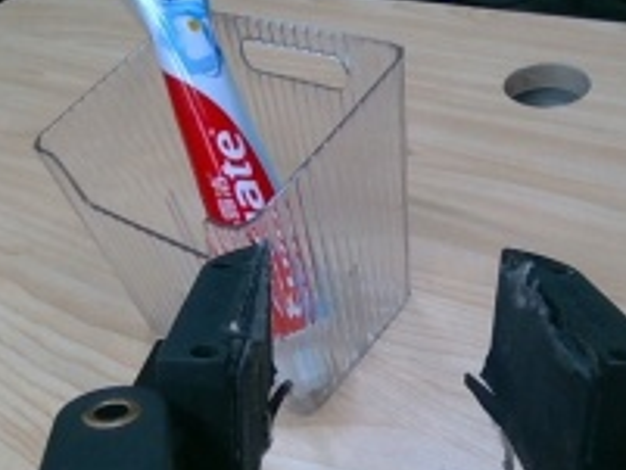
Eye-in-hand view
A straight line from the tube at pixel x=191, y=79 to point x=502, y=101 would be 223 millimeters long.
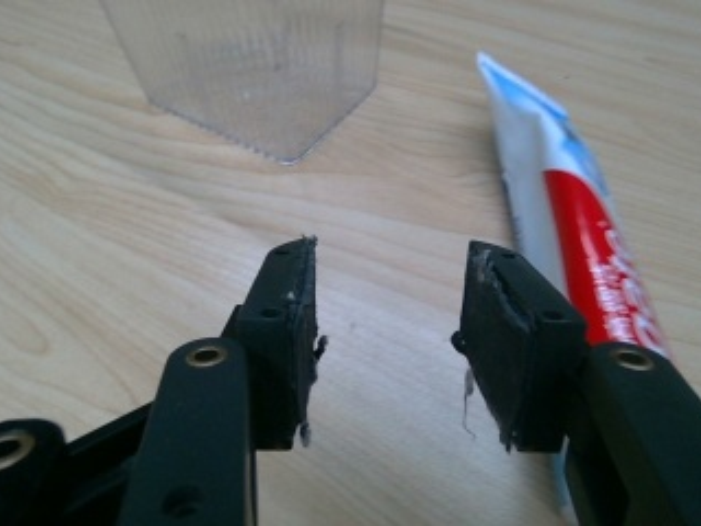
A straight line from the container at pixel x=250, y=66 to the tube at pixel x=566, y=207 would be 126 millimeters long.
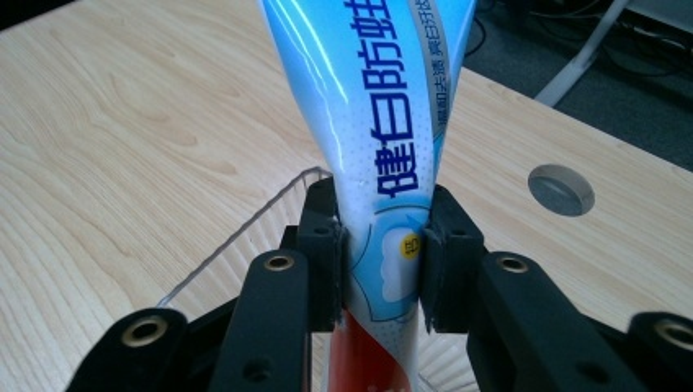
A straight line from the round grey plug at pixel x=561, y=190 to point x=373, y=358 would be 254 millimeters long.
